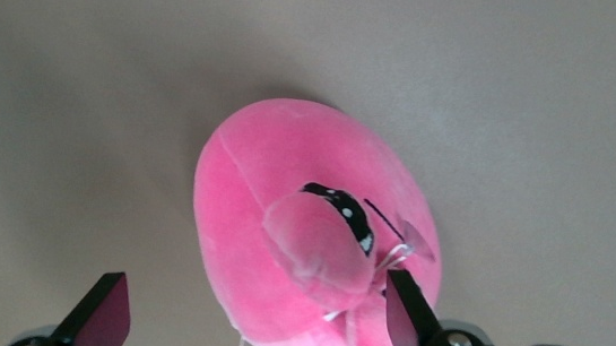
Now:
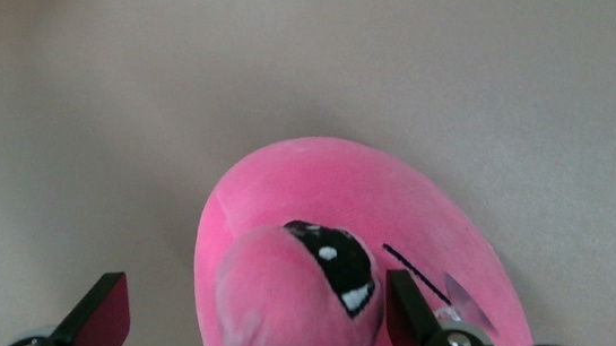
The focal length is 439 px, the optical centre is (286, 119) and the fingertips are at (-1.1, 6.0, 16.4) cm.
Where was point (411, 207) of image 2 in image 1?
[381, 170]
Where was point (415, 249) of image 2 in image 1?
[384, 202]
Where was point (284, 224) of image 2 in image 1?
[304, 185]
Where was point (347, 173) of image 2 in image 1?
[338, 142]
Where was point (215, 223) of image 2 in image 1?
[225, 172]
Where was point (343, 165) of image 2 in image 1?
[334, 134]
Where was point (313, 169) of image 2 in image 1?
[312, 136]
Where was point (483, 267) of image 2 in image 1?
[421, 212]
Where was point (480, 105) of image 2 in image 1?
[425, 81]
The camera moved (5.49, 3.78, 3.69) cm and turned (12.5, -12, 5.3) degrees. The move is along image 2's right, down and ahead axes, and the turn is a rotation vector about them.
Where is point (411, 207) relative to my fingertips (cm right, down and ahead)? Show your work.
In image 1: (381, 170)
Lens distortion: small
With the camera's turn undone = (381, 170) rotated by (-12.5, 12, -5.3) degrees = (501, 264)
Parallax in x = 501 - 411 = 90 px
Pixels from centre = 501 - 286 = 215 px
Depth = (focal length * move right - pixels from centre * move ahead) / parallax = (439 * 5.49 - 215 * 3.69) / 90 = (2410.11 - 793.35) / 90 = 1616.76 / 90 = 18.0 cm
Right of the camera = (x - centre x) * depth / focal length = (411 - 286) * 18.0 / 439 = 5.1 cm
Down from the camera = (y - centre y) * depth / focal length = (207 - 119) * 18.0 / 439 = 3.6 cm
From the fingertips = (right, down, depth) - fingertips = (5.1, 3.6, 18.0) - (-1.1, 6.0, 16.4) = (6.2, -2.4, 1.6) cm
Is that point where the fingertips would close? no
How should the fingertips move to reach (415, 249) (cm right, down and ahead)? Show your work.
In image 1: (384, 202)
Lens distortion: small
With the camera's turn undone = (384, 202) rotated by (-12.5, 12, -5.3) degrees = (512, 303)
Parallax in x = 512 - 415 = 97 px
Pixels from centre = 512 - 286 = 226 px
Depth = (focal length * move right - pixels from centre * move ahead) / parallax = (439 * 5.49 - 226 * 3.69) / 97 = (2410.11 - 833.94) / 97 = 1576.17 / 97 = 16.2 cm
Right of the camera = (x - centre x) * depth / focal length = (415 - 286) * 16.2 / 439 = 4.8 cm
Down from the camera = (y - centre y) * depth / focal length = (249 - 119) * 16.2 / 439 = 4.8 cm
From the fingertips = (right, down, depth) - fingertips = (4.8, 4.8, 16.2) - (-1.1, 6.0, 16.4) = (5.9, -1.2, -0.2) cm
Is that point where the fingertips would close? no
